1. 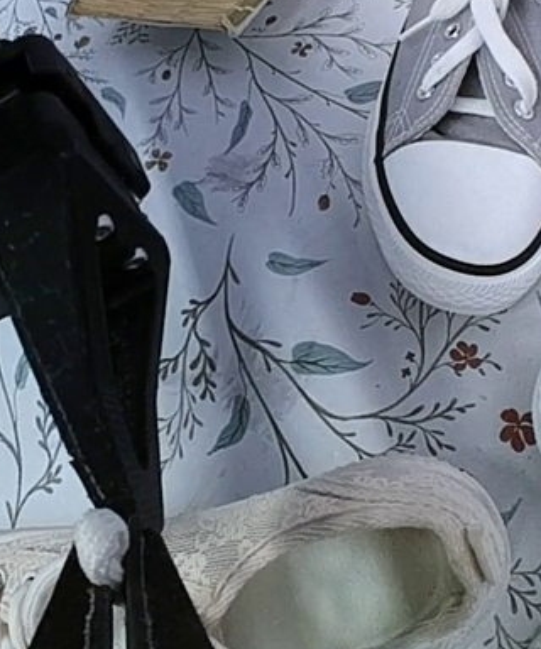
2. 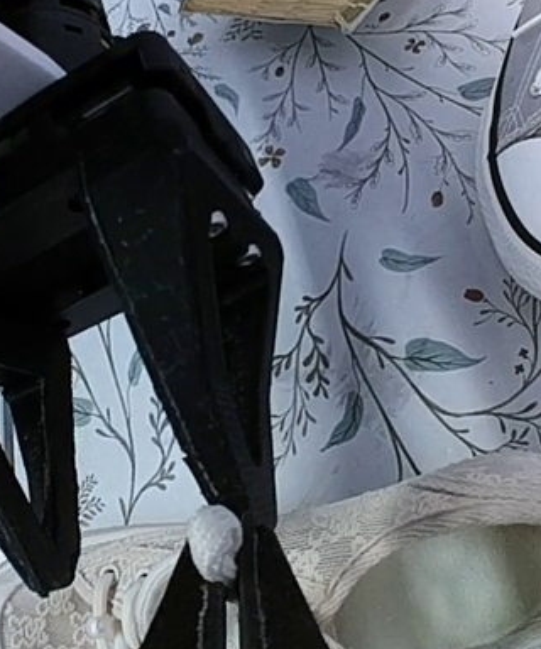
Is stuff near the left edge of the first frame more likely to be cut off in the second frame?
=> No.
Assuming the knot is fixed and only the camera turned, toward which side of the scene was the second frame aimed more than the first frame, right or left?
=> Left.
